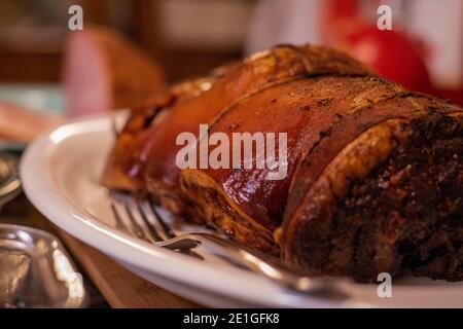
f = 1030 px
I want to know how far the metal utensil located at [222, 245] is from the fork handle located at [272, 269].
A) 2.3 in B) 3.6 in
A)
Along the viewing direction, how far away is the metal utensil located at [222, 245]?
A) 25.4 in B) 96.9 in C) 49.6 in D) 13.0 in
A)
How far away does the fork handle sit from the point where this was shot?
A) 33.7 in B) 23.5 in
B)
